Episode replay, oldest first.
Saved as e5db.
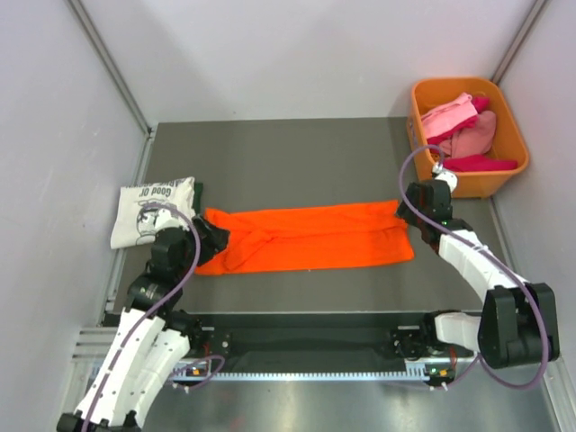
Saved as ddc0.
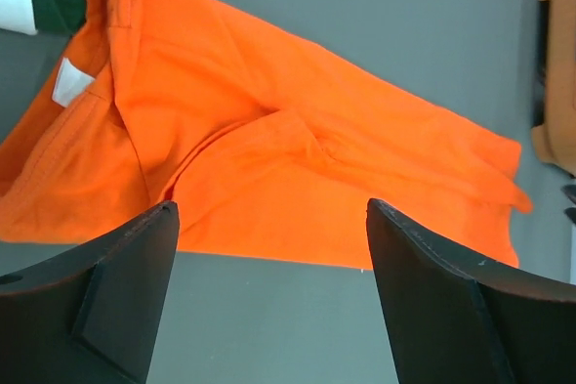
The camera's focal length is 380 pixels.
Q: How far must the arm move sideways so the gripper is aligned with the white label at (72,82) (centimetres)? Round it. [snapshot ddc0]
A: left: 12
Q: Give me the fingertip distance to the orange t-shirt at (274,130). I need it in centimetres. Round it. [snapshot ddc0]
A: 16
